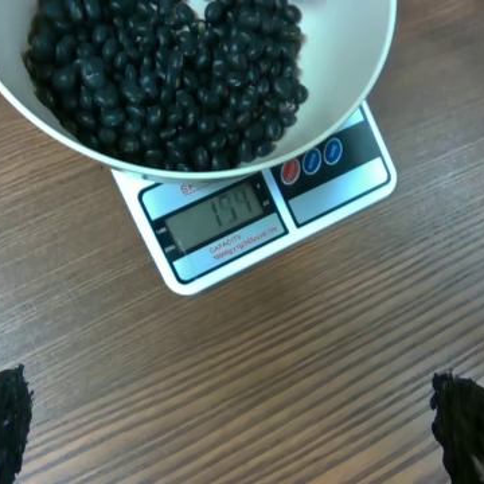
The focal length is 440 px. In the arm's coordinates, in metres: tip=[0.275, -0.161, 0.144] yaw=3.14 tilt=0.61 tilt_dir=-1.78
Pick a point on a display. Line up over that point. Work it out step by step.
Display: pixel (230, 209)
Where the gripper would land: (200, 339)
Error right in the picture ≈ 0.014 m
Error up in the picture ≈ 0.072 m
Picture right, in the arm's axes = (cos(yaw), sin(yaw)) = (cos(3.14), sin(3.14)) = (-1.000, 0.002)
Picture up, in the arm's axes = (-sin(yaw), cos(yaw)) = (-0.002, -1.000)
Move = error right × picture right + error up × picture up = 0.014 × (-1.000, 0.002) + 0.072 × (-0.002, -1.000) = (-0.014, -0.072) m
Target = tip + move = (0.275, -0.161) + (-0.014, -0.072) = (0.261, -0.233) m
Distance to move = √((-0.014)² + (-0.072)²) = 0.073 m
Already lined up (within 0.02 m)? 0.073 ≥ 0.02, so no
